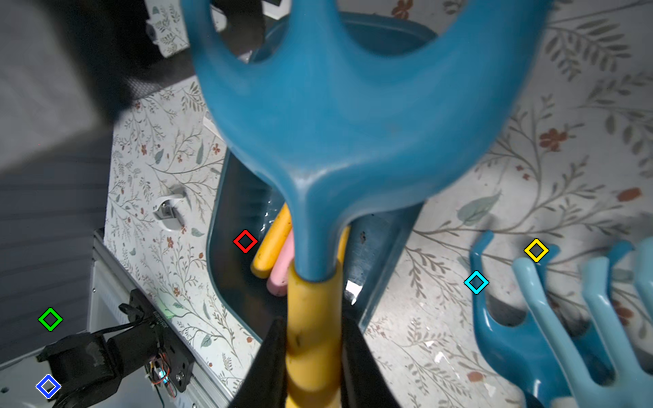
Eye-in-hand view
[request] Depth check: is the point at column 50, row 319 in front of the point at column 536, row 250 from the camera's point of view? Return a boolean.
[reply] false
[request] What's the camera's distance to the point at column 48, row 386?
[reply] Around 27.9 cm.
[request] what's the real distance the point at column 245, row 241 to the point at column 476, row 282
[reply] approx 21.4 cm
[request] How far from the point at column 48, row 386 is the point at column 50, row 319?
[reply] Roughly 38.7 cm in a straight line.
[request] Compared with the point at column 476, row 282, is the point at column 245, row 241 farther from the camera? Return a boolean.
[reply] true
